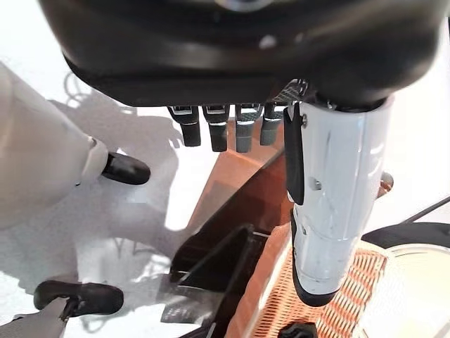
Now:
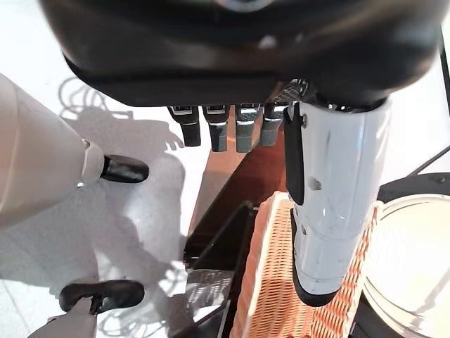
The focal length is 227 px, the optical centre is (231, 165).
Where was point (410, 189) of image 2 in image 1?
[415, 236]
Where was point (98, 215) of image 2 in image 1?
[90, 212]
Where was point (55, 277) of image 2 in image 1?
[34, 270]
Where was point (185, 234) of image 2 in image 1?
[176, 246]
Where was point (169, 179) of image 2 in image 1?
[169, 186]
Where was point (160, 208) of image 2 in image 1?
[155, 214]
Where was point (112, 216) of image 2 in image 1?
[105, 215]
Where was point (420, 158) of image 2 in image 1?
[422, 203]
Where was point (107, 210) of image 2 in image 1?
[101, 209]
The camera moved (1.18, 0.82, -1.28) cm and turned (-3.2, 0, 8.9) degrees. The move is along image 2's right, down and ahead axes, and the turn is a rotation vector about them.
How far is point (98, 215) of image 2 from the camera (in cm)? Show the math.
Match in image 1: (90, 212)
Lens distortion: small
Corrected for the turn = (90, 212) rotated by (3.2, 0, -8.9) degrees = (100, 220)
Disparity in y = 220 − 215 = 5 px, too small to triangulate
Estimated depth ≈ 52.0 cm
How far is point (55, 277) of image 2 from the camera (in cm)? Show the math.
Match in image 1: (34, 270)
Lens distortion: small
Corrected for the turn = (34, 270) rotated by (3.2, 0, -8.9) degrees = (56, 283)
Disparity in y = 283 − 277 = 6 px, too small to triangulate
Estimated depth ≈ 48.8 cm
